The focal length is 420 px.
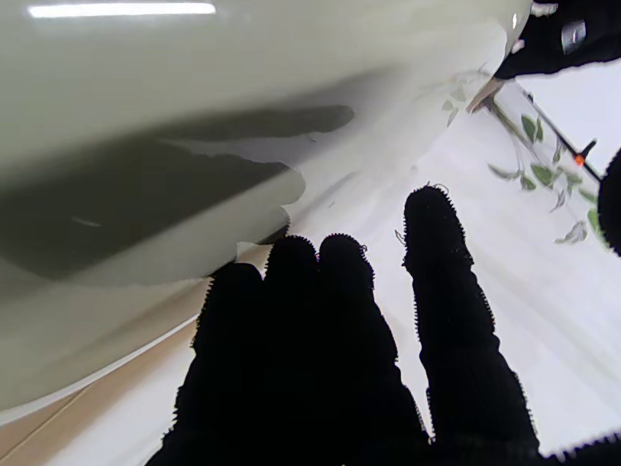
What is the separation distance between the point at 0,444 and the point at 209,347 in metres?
0.345

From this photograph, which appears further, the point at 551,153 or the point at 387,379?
the point at 551,153

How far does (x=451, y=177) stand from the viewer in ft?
2.755

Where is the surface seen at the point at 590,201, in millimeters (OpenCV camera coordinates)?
(736, -83, 1008)

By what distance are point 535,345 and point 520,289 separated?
108 millimetres

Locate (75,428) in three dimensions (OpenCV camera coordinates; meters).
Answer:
(-0.186, 0.156, 0.362)

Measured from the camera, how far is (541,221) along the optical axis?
34.28 inches

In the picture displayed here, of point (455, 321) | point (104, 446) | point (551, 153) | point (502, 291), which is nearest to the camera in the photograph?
point (455, 321)

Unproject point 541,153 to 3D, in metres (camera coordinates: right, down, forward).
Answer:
(0.619, -0.212, 1.045)

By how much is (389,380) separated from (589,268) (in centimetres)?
94.8

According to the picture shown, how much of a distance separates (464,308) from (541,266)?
2.654 feet

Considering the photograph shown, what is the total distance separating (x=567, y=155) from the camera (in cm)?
109.4

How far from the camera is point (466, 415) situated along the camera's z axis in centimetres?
8.3

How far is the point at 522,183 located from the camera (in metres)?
0.926

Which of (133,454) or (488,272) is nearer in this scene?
(133,454)

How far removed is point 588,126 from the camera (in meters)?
1.089

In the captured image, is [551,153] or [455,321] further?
[551,153]

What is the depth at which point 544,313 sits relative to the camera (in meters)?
0.708

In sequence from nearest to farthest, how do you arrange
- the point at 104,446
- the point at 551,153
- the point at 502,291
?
the point at 104,446, the point at 502,291, the point at 551,153

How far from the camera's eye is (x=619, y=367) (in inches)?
27.42

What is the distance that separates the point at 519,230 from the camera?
82.2cm

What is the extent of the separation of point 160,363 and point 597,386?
68.8 cm
